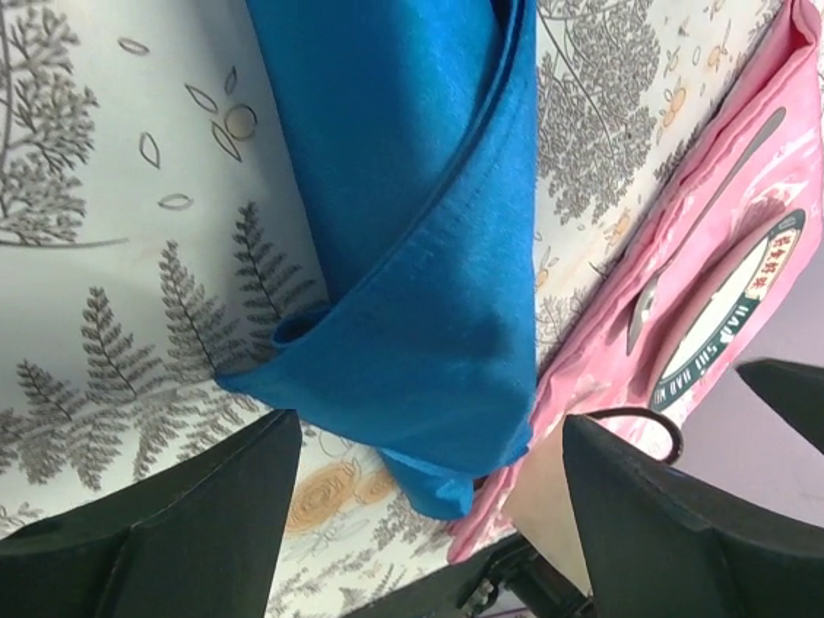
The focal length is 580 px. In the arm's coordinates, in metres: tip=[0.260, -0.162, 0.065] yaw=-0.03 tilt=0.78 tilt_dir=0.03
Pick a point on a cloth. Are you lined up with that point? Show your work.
Cloth: pixel (411, 117)
Going straight down, the gripper lands at: (393, 394)
Error right in the image ~ 0.006 m
Error up in the image ~ 0.076 m
Image right, in the arm's axes = (cos(yaw), sin(yaw)) = (cos(-0.03), sin(-0.03)) = (1.000, -0.030)
Image up, in the arm's axes = (-sin(yaw), cos(yaw)) = (0.030, 1.000)
Move = error right * image right + error up * image up = 0.006 * (1.000, -0.030) + 0.076 * (0.030, 1.000) = (0.008, 0.076) m
New position = tip + move = (0.260, -0.162) + (0.008, 0.076) = (0.268, -0.086) m
Length of the move = sqrt(0.008**2 + 0.076**2) = 0.076 m
Lined up (within 0.02 m)? 0.076 >= 0.02, so no
